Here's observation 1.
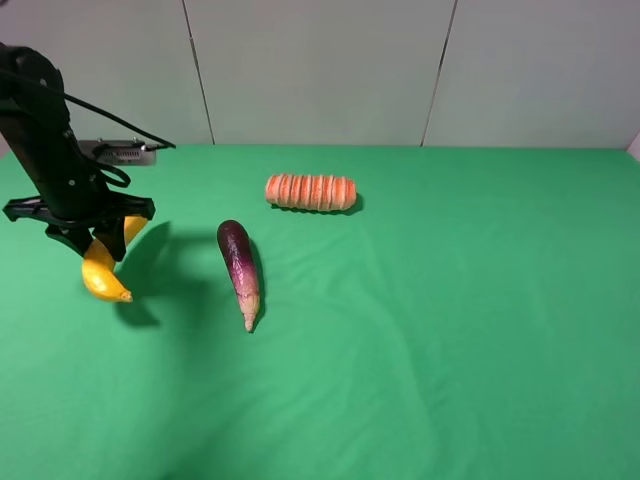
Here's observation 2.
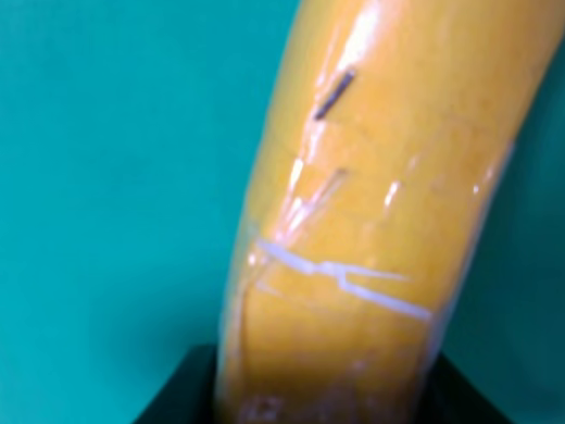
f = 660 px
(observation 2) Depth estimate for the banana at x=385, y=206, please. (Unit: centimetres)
About 8.2 centimetres
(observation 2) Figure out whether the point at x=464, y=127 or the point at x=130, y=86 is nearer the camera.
The point at x=464, y=127
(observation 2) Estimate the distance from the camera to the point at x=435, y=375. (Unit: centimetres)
About 10.4 centimetres
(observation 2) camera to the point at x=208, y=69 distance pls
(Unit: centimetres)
About 12.8 centimetres
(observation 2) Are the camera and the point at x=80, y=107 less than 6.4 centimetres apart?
No
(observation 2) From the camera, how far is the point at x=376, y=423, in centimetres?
About 9.2 centimetres
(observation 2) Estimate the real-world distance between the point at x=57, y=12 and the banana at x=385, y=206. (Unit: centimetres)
About 7.8 centimetres
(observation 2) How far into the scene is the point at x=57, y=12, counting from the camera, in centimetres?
About 12.4 centimetres
